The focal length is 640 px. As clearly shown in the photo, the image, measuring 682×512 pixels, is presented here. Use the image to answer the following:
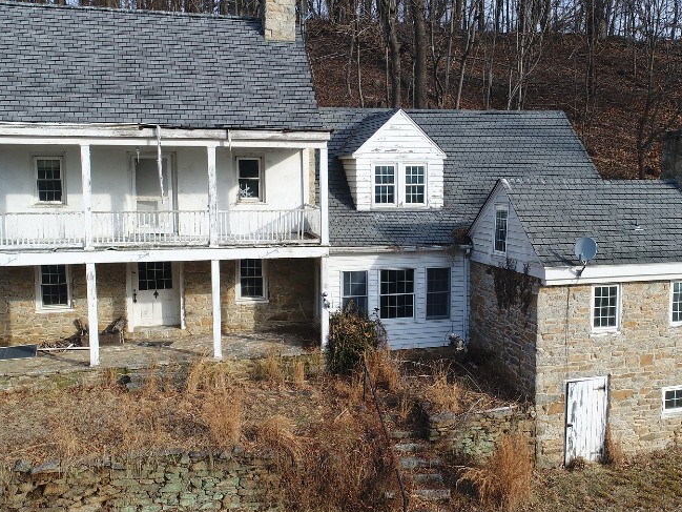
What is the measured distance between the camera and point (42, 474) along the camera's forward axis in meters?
10.2

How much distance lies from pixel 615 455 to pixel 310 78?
1124 centimetres

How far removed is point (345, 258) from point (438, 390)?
4224mm

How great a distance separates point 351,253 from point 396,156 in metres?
3.03

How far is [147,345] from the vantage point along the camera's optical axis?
1560 cm

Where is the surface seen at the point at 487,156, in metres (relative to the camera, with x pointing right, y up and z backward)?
(4.25, 2.91, -18.54)

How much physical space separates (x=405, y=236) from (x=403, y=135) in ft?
9.03

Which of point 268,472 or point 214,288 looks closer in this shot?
point 268,472

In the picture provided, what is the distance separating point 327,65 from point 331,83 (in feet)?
8.77

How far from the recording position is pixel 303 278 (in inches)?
673

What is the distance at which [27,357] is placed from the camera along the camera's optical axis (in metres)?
14.6

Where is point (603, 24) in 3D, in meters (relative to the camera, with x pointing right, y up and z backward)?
(15.95, 14.05, -38.78)

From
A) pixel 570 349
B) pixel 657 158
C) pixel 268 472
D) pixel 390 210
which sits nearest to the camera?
pixel 268 472

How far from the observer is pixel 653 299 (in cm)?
1359

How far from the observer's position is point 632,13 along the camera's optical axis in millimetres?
31939

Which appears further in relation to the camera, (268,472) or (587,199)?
(587,199)

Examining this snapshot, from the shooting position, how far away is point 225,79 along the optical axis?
1567 centimetres

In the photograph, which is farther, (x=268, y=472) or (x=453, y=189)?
(x=453, y=189)

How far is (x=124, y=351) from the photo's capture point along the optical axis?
49.6ft

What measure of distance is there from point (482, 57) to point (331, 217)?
25548 mm

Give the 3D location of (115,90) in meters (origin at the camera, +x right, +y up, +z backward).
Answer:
(-5.27, 3.85, -14.69)

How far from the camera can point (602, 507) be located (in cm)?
1173

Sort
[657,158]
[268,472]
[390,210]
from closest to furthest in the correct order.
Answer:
[268,472], [390,210], [657,158]
